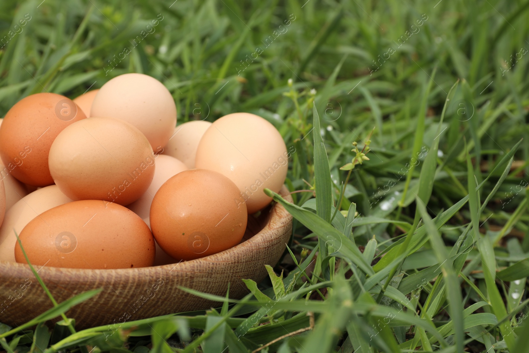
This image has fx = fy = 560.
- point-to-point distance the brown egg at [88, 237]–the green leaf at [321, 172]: 10.2 cm
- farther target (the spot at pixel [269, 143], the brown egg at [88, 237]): The spot at pixel [269, 143]
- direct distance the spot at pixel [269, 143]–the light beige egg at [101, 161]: 8.1 cm
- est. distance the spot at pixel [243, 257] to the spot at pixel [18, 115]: 12.8 cm
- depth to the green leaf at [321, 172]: 24.7 cm
